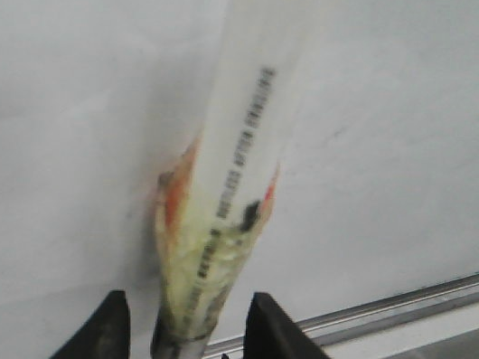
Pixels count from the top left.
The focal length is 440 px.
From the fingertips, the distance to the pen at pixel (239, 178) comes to 5.5 centimeters.
